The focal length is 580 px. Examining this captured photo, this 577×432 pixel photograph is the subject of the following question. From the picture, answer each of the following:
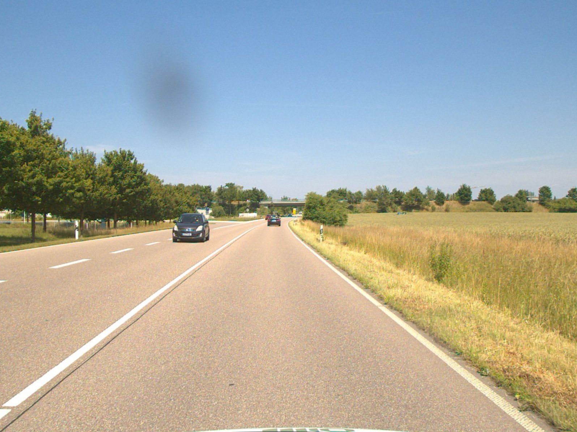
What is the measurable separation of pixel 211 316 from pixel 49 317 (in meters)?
2.34

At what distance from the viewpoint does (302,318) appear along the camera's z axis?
8.64m

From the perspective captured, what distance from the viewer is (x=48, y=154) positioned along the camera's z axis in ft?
120

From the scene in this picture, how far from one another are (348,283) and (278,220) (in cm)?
6437

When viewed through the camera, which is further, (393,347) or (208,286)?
(208,286)

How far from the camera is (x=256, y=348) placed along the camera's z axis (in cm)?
663

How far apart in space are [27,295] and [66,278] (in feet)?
9.17

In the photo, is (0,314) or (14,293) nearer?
(0,314)

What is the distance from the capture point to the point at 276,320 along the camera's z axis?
8.34 m

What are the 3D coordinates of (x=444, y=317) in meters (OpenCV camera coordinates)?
(2.20, 1.36, 8.25)

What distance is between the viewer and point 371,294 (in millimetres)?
11311

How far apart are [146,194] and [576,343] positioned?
54617 mm

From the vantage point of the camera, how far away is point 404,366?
5.96 meters

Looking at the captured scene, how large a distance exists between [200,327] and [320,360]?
2.37 meters

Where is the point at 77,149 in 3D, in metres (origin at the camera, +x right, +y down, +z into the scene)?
(-17.34, -5.22, 47.45)

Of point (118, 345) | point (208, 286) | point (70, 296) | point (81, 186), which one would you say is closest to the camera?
point (118, 345)

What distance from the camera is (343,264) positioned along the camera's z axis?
17042 millimetres

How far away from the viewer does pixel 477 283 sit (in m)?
12.3

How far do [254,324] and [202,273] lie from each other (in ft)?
23.1

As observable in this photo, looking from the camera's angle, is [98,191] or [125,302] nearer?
[125,302]

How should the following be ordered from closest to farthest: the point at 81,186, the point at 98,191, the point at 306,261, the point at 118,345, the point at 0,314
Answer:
1. the point at 118,345
2. the point at 0,314
3. the point at 306,261
4. the point at 81,186
5. the point at 98,191

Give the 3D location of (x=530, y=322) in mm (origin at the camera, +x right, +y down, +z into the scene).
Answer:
(3757, 1580, 9139)

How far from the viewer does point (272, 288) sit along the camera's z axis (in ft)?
39.6
